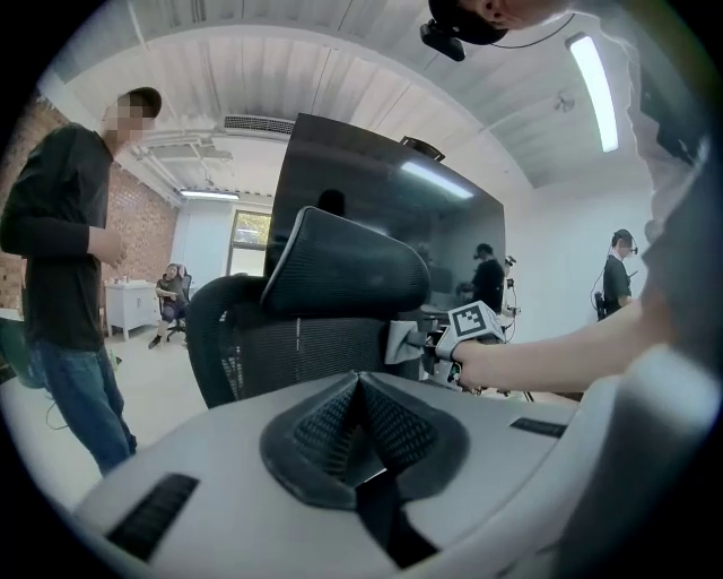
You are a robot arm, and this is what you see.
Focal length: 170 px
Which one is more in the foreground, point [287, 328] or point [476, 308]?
Point [476, 308]
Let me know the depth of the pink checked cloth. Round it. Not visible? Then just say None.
None
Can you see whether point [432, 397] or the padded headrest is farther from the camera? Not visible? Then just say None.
The padded headrest
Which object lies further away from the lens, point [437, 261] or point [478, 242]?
Point [478, 242]
